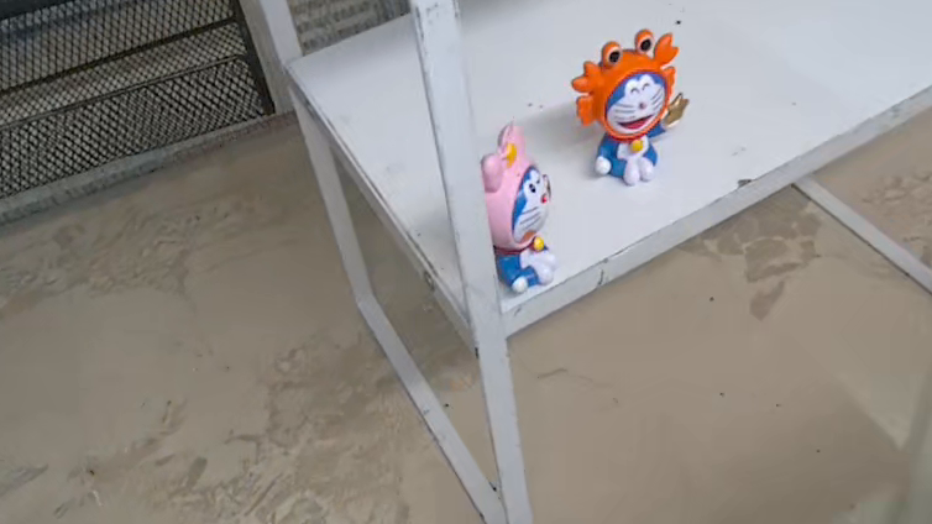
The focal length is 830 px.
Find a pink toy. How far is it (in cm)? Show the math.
Position in the image: (517, 185)
Endpoints: (508, 125), (531, 286)
Size in the image = √((531 - 508)² + (286 - 125)²) = 163 px
True size ≈ 5.2 cm
Depth = focal length × true size / size in the image = 830 × 5.2 / 163 = 26.5 cm
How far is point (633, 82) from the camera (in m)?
0.290
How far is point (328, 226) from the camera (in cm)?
58.3
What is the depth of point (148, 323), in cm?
54.3
